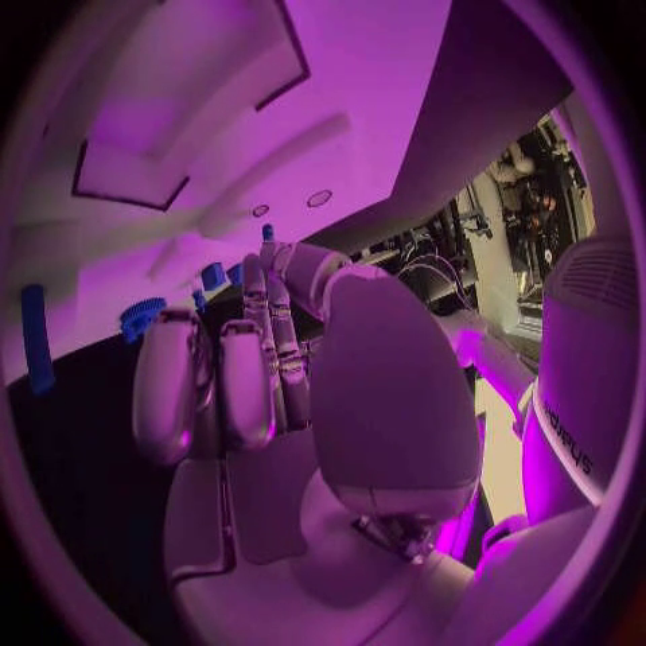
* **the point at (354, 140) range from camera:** 3.6in
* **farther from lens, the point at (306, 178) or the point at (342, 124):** the point at (306, 178)
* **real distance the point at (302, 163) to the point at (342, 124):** 1.2in
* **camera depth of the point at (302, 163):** 3.7in
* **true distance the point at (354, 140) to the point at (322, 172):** 1.2in
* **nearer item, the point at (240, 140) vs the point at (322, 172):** the point at (240, 140)
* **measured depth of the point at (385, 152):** 4.6in
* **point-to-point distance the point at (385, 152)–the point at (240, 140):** 4.4in
